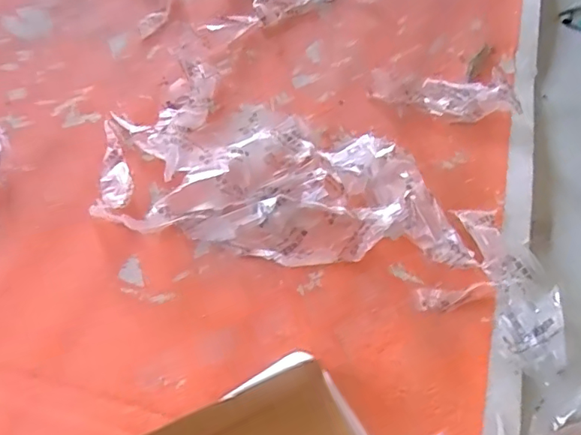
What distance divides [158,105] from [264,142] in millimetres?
226

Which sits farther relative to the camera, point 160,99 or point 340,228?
point 160,99

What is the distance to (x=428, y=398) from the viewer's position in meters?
0.524

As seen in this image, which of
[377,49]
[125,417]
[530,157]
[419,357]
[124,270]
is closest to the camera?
[125,417]

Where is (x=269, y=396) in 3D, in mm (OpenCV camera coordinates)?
(-18, 151, 442)

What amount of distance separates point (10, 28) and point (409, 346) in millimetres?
894

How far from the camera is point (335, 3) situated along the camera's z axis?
100.7cm

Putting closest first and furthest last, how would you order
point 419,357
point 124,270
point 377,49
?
point 419,357
point 124,270
point 377,49

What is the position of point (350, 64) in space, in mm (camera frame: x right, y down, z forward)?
(102, -258, 882)

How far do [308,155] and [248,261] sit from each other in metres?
0.173

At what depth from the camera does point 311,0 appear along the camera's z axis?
1001mm

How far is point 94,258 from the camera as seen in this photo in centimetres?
61.6

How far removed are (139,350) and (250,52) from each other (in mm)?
564

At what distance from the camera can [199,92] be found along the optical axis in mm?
770

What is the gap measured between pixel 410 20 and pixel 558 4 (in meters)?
0.319

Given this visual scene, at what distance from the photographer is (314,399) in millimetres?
456

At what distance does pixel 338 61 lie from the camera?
887 millimetres

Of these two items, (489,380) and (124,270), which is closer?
(489,380)

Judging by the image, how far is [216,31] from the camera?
0.899 meters

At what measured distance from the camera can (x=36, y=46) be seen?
900mm

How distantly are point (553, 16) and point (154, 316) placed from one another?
3.031 feet

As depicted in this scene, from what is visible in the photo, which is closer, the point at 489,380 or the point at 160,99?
the point at 489,380

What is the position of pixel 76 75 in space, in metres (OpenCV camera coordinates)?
(-0.348, -0.231, 0.851)
